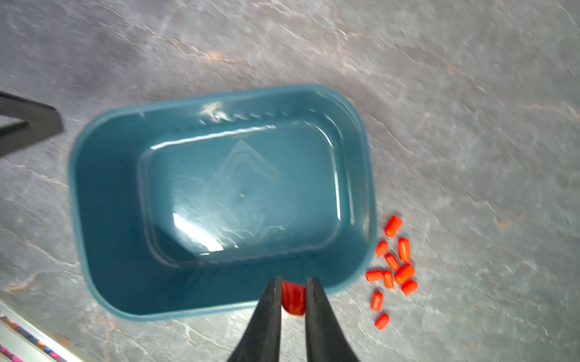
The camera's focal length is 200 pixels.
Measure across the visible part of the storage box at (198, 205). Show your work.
Actual size ~ 24.2 cm
Edges: (73, 223), (373, 182)
Apparent size = sqrt((373 - 73)**2 + (223 - 182)**2) = 303 px
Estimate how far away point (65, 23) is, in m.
0.220
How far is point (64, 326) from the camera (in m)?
0.233
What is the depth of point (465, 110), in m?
0.237
